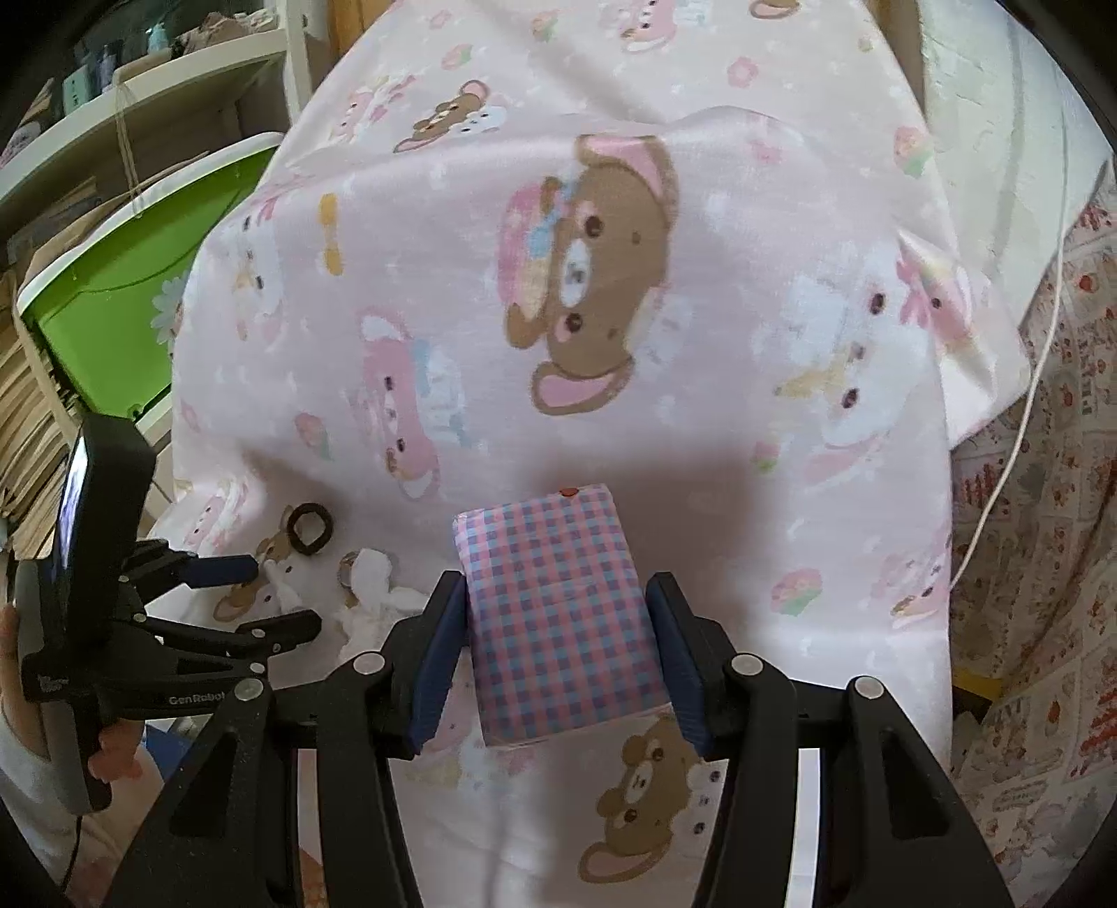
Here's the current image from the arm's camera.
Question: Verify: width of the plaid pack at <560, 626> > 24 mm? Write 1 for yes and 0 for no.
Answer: 1

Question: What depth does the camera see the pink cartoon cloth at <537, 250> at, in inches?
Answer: 4.5

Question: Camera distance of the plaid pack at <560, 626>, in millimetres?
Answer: 109

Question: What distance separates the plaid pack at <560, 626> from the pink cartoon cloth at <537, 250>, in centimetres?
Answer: 10.6

